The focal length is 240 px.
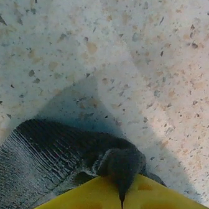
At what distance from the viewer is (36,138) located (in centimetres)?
8.3

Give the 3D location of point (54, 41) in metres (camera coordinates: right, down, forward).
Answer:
(-0.016, -0.021, 0.081)

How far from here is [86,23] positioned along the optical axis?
0.08 m

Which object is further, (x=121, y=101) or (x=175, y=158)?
(x=175, y=158)

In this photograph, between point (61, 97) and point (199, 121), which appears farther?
point (199, 121)

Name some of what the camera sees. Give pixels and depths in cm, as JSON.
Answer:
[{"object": "ribbed dark cloth", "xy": [14, 174], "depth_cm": 8.7}]

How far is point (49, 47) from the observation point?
81 millimetres

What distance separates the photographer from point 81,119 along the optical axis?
0.10 metres

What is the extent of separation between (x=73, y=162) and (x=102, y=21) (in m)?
0.05

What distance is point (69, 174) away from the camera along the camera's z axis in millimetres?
80

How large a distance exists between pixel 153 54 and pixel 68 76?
0.114 feet

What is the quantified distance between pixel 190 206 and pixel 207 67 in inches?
2.55

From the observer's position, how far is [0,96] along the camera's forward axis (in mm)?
83

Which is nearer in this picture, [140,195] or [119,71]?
[140,195]

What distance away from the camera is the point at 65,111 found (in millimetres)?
93

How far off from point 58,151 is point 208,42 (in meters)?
0.08

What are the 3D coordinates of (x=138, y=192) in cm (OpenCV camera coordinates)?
(1.1, 2.7, 7.5)

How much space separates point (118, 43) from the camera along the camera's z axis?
0.289ft
